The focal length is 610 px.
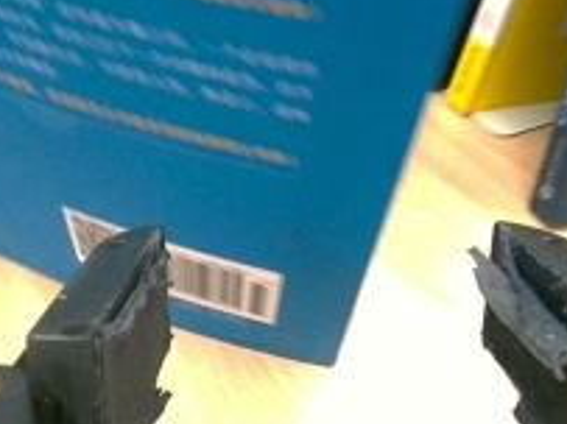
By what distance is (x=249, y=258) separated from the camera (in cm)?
16.5

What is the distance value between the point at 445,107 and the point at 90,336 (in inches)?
10.96

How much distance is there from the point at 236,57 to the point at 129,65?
0.03 meters

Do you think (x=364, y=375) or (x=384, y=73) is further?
(x=364, y=375)

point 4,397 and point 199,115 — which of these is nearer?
point 4,397

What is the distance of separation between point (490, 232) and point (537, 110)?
0.10 m

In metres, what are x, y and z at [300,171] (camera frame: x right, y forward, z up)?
(0.004, 0.138, 0.009)

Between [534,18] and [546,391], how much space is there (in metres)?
0.24

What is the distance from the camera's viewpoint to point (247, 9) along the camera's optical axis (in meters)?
0.11

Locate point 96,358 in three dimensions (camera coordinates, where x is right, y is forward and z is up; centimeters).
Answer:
(-2.1, 6.7, -1.6)

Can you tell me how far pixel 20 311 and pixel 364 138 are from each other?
0.14 metres

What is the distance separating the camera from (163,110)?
0.14 metres

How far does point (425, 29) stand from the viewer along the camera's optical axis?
4.18 inches

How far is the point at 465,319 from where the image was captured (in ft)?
0.73

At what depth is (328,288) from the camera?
0.17 metres

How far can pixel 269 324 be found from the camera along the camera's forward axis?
186mm

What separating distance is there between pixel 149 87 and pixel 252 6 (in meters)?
0.03

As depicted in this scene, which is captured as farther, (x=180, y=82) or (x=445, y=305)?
(x=445, y=305)

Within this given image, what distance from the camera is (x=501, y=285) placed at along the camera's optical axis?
0.09 m

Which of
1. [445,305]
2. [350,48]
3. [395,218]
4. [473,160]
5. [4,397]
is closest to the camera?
[4,397]

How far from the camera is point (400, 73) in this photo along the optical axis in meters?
0.11

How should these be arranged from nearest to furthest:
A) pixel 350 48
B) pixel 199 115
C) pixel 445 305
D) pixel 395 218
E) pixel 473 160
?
pixel 350 48 → pixel 199 115 → pixel 445 305 → pixel 395 218 → pixel 473 160

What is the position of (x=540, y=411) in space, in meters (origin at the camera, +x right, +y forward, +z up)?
(0.036, 0.084, -0.028)
